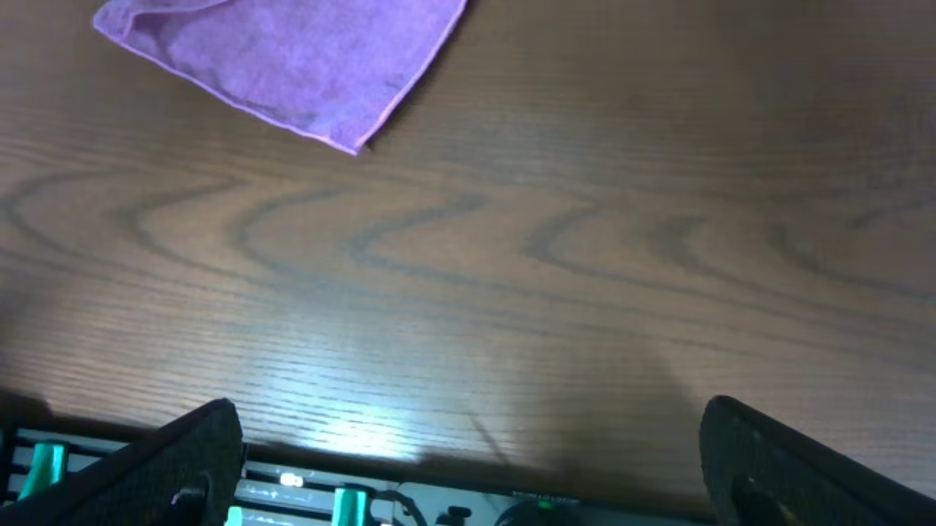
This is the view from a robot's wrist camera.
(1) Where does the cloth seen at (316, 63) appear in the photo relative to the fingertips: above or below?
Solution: above
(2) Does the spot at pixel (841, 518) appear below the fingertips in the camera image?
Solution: yes
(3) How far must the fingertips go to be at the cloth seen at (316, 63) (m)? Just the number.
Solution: 0.363
